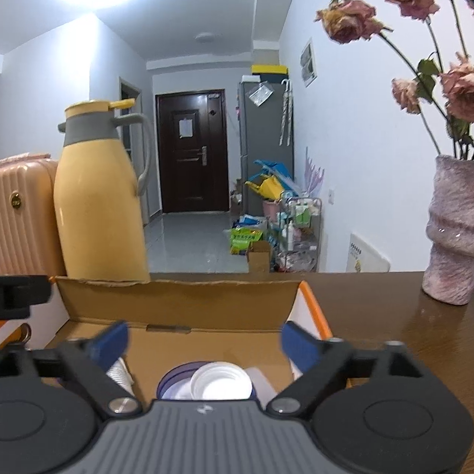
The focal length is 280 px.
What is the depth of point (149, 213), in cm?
412.7
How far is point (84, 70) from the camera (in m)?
2.081
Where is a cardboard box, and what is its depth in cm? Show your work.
Pixel: (259, 250)
Edges: (247, 256), (270, 256)
Size in the image = 270 - 247 = 23 px
True size ≈ 17.6 cm
Depth = focal length · true size / size in the image = 280 · 17.6 / 23 = 214.3 cm
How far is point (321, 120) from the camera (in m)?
1.643
